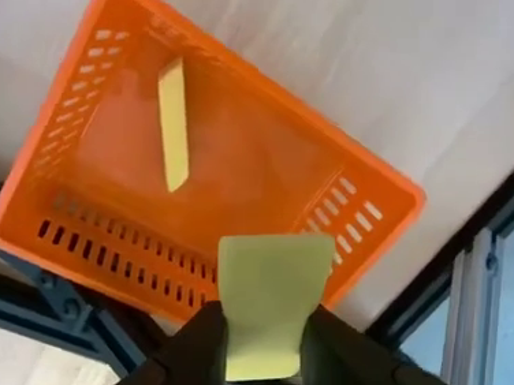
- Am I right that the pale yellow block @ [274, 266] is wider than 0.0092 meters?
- Yep.
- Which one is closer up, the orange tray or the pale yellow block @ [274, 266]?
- The pale yellow block.
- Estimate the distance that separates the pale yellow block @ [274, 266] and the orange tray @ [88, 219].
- About 0.160 meters.
